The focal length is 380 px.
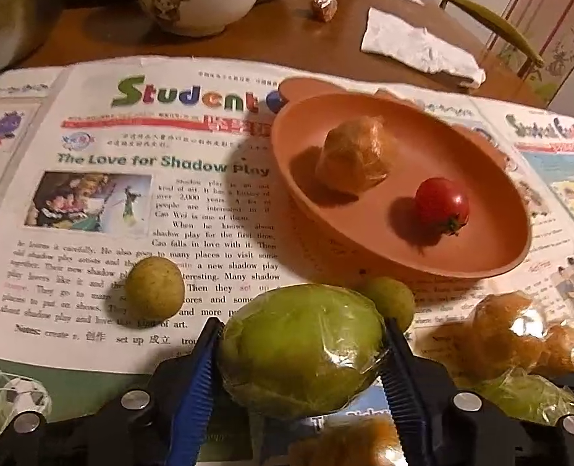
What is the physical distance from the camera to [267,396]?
3.65 inches

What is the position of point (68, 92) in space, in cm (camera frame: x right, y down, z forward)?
(-14.2, -9.1, 20.5)

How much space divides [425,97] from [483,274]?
209 mm

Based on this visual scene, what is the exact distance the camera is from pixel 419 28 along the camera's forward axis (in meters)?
0.459

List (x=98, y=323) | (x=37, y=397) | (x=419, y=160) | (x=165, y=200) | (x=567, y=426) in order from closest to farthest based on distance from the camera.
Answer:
(x=567, y=426)
(x=37, y=397)
(x=98, y=323)
(x=165, y=200)
(x=419, y=160)

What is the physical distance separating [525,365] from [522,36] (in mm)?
1279

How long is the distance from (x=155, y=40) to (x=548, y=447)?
0.342 metres

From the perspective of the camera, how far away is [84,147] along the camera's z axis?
18.1 centimetres

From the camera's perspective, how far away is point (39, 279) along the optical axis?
133 mm

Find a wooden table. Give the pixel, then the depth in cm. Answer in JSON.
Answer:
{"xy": [201, 47], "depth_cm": 27.9}

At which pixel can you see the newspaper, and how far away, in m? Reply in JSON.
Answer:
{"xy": [84, 245], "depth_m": 0.148}

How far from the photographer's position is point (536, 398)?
0.103 meters

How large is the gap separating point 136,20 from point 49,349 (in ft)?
0.981

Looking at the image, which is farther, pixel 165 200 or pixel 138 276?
pixel 165 200

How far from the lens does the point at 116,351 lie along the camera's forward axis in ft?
0.414

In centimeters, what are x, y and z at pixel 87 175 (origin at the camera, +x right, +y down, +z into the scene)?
(-10.0, -2.9, 17.0)

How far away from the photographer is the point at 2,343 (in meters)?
0.113

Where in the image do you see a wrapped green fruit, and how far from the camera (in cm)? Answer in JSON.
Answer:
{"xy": [303, 350], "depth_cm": 9.3}

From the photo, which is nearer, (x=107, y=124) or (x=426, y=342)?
(x=426, y=342)

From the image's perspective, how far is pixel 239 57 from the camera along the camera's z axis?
28.0cm
